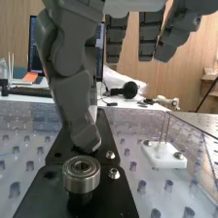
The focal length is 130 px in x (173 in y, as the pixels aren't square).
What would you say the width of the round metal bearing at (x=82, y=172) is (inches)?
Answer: Roughly 0.9 inches
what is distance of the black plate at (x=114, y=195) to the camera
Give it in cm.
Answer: Roughly 8.8 centimetres
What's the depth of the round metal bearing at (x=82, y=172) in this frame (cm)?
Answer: Roughly 7.9 centimetres
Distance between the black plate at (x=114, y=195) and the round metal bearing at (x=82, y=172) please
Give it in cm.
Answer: Roughly 2.6 centimetres
